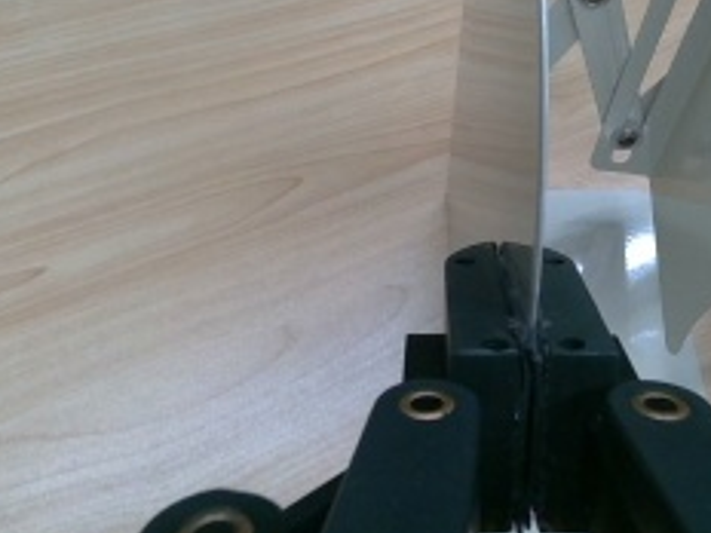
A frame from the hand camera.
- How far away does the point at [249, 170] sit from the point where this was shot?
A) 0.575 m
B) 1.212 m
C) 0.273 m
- C
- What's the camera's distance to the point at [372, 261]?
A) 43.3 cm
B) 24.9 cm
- B
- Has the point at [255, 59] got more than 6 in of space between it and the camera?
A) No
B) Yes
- B
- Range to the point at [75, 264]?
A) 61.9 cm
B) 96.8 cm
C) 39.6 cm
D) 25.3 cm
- D
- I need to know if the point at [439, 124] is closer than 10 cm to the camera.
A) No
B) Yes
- A
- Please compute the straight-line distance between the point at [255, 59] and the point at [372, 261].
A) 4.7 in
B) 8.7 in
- A
